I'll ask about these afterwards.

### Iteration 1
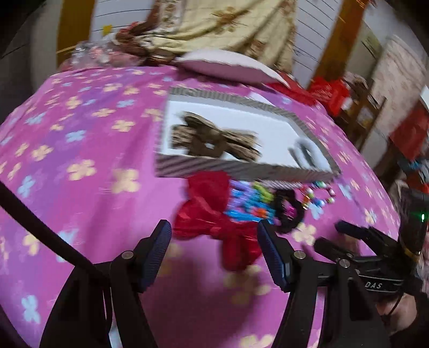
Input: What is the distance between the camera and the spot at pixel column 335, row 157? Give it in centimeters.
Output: 38.0 cm.

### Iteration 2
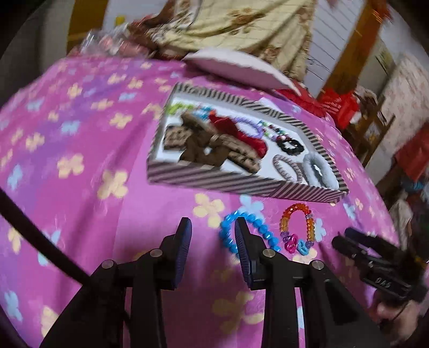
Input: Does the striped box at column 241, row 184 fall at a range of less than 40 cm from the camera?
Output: Yep.

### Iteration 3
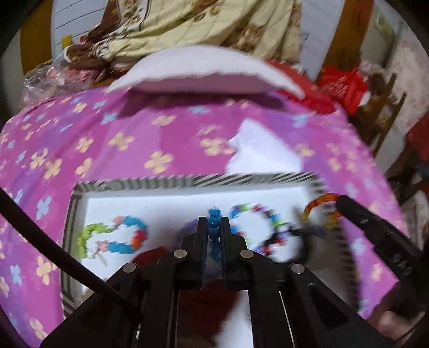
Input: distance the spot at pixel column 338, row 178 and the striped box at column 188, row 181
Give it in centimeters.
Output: 31.5 cm.
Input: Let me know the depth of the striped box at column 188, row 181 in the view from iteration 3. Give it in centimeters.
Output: 17.9 cm.
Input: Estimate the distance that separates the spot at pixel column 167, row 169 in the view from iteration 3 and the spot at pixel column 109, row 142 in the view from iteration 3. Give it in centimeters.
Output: 11.8 cm.
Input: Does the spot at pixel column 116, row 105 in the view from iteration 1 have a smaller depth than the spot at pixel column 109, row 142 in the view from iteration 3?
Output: Nope.
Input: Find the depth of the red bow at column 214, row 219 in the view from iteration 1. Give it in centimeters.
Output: 15.0 cm.
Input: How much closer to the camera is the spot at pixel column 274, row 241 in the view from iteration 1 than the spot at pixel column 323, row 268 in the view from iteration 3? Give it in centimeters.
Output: 7.6 cm.
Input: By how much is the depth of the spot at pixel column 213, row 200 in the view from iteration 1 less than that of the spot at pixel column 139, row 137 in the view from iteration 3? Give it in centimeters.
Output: 9.3 cm.
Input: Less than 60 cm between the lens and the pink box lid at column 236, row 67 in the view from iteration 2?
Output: Yep.
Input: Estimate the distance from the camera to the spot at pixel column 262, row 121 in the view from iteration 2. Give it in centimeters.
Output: 34.2 cm.
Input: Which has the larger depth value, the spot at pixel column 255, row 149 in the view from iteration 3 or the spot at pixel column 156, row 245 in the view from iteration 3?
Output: The spot at pixel column 255, row 149 in the view from iteration 3.
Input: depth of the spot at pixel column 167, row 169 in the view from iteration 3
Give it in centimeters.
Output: 22.2 cm.
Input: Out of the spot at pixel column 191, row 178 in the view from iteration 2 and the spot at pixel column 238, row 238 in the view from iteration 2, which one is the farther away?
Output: The spot at pixel column 191, row 178 in the view from iteration 2.
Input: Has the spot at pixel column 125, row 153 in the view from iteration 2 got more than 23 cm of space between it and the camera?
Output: Nope.
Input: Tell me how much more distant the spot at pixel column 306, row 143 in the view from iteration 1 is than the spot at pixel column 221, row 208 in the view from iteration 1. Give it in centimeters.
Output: 11.0 cm.
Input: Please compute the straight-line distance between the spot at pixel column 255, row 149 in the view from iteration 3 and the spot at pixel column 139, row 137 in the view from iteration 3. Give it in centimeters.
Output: 19.4 cm.
